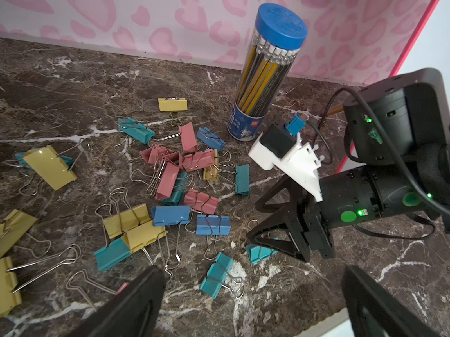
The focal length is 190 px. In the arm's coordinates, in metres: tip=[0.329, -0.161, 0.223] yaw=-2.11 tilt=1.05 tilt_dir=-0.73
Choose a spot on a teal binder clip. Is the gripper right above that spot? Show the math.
Teal binder clip: at (213, 282)
Spot straight below the gripper: (209, 285)
Error right in the picture ≈ 0.005 m
Error up in the picture ≈ 0.004 m
Picture right, in the arm's axes = (cos(yaw), sin(yaw)) = (cos(-2.11), sin(-2.11)) = (-0.513, -0.858)
Picture up, in the arm's axes = (-sin(yaw), cos(yaw)) = (0.858, -0.513)
Move = error right · picture right + error up · picture up = 0.005 · (-0.513, -0.858) + 0.004 · (0.858, -0.513) = (0.001, -0.006) m
Goal = tip + move = (0.329, -0.161) + (0.001, -0.006) = (0.330, -0.167) m
Length of the move = √(0.001² + (-0.006)²) = 0.006 m
Lined up (within 0.02 m)? 0.006 < 0.02, so yes
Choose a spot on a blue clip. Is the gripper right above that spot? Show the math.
Blue clip: at (206, 136)
Spot straight below the gripper: (209, 285)
Error right in the picture ≈ -0.033 m
Error up in the picture ≈ 0.226 m
Picture right, in the arm's axes = (cos(yaw), sin(yaw)) = (cos(-2.11), sin(-2.11)) = (-0.513, -0.858)
Picture up, in the arm's axes = (-sin(yaw), cos(yaw)) = (0.858, -0.513)
Move = error right · picture right + error up · picture up = -0.033 · (-0.513, -0.858) + 0.226 · (0.858, -0.513) = (0.211, -0.088) m
Goal = tip + move = (0.329, -0.161) + (0.211, -0.088) = (0.540, -0.249) m
Length of the move = √(0.211² + (-0.088)²) = 0.229 m
Lined up (within 0.02 m)? 0.229 ≥ 0.02, so no
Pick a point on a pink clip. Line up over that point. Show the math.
Pink clip: at (189, 143)
Spot straight below the gripper: (209, 285)
Error right in the picture ≈ -0.060 m
Error up in the picture ≈ 0.205 m
Picture right, in the arm's axes = (cos(yaw), sin(yaw)) = (cos(-2.11), sin(-2.11)) = (-0.513, -0.858)
Picture up, in the arm's axes = (-sin(yaw), cos(yaw)) = (0.858, -0.513)
Move = error right · picture right + error up · picture up = -0.060 · (-0.513, -0.858) + 0.205 · (0.858, -0.513) = (0.207, -0.054) m
Goal = tip + move = (0.329, -0.161) + (0.207, -0.054) = (0.536, -0.215) m
Length of the move = √(0.207² + (-0.054)²) = 0.214 m
Lined up already (within 0.02 m)? 0.214 ≥ 0.02, so no
